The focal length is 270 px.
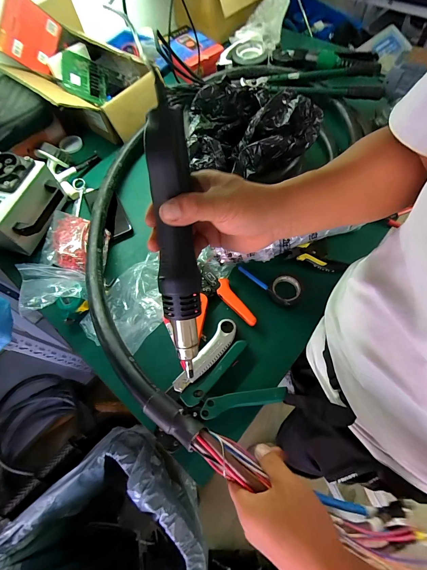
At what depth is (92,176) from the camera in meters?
0.68

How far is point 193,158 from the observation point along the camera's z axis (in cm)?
54.7

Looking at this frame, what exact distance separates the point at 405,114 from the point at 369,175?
0.06m

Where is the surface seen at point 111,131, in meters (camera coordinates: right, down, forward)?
(-0.270, -0.407, 0.719)

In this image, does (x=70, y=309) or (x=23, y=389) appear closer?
(x=70, y=309)

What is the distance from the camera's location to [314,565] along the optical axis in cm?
21.9

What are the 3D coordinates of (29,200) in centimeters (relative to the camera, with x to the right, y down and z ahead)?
(-37.9, -17.3, 55.7)

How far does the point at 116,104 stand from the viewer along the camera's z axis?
0.67m

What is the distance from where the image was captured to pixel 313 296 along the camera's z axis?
535 millimetres

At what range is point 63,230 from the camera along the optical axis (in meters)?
0.58

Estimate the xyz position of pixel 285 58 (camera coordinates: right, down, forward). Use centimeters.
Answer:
(22.2, -69.1, 82.8)

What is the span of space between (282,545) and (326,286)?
408mm

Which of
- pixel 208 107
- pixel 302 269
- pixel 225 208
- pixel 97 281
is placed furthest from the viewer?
pixel 208 107

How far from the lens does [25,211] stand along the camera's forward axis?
1.815 ft

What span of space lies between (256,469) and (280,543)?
0.06m

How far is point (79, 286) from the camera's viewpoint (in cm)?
52.2

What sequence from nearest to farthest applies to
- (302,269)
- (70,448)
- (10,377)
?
(302,269), (70,448), (10,377)

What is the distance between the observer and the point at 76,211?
660 mm

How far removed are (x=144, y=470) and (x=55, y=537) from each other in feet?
1.22

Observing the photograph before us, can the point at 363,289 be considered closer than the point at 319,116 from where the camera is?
Yes

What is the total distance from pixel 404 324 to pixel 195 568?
712mm

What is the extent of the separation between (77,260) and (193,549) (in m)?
0.69

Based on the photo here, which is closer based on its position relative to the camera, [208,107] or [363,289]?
[363,289]
